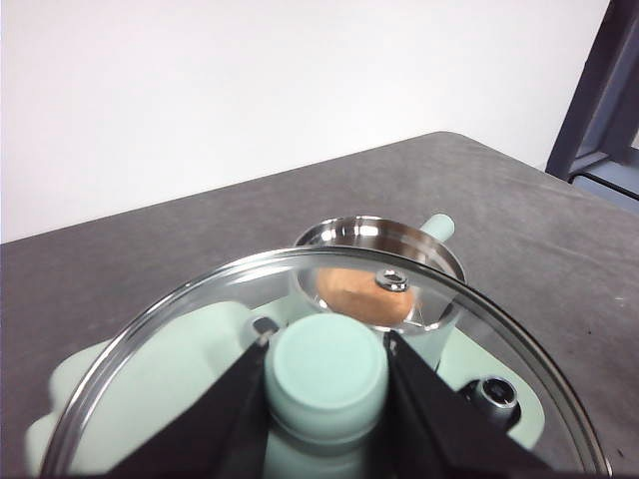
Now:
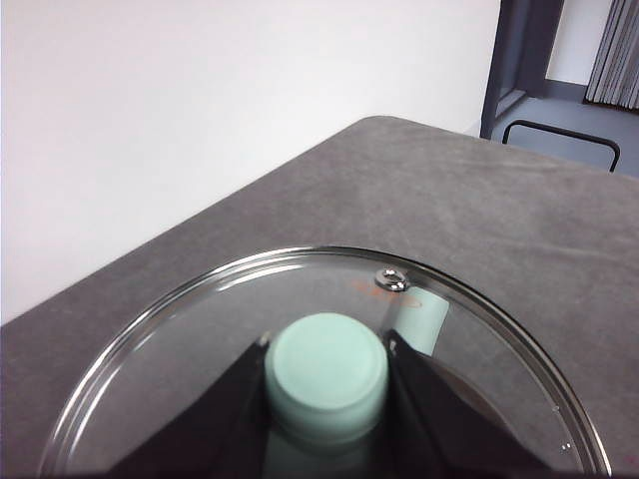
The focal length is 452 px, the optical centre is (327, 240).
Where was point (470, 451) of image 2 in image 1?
on the gripper
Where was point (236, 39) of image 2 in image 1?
[357, 50]
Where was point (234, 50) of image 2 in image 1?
[354, 57]
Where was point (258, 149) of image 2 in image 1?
[351, 132]
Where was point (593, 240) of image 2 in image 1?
[587, 249]
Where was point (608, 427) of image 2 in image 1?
[545, 345]
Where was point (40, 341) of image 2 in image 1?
[191, 214]
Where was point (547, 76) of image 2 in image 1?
[632, 145]
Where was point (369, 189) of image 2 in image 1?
[427, 179]
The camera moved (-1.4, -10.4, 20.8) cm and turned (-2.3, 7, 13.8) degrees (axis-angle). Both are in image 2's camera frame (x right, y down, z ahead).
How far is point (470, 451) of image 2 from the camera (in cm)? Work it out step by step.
Same point in image 1: it moves with the camera, so can't triangulate
Depth ≈ 7.0 cm
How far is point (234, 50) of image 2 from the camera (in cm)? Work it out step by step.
Same point in image 1: (354, 57)
Lens distortion: small
Without the rotation = (354, 57) rotated by (2.3, -7, -13.8) degrees = (251, 40)
Shift in x = 251 - 234 = 17 px
Pixels from centre = 251 - 327 = -76 px
Depth = (focal length * move right - pixels from centre * move ahead) / shift = (452 * (-1.4) - (-76) * 20.8) / 17 = (-632.8 - (-1580.8)) / 17 = 948 / 17 = 55.8 cm
